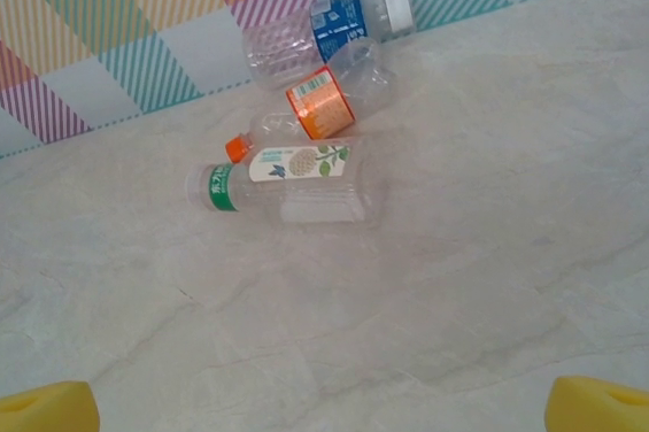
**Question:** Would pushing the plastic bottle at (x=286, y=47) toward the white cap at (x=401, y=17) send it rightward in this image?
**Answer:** Yes

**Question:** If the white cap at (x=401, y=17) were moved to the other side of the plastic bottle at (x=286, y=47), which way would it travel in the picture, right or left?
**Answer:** Left

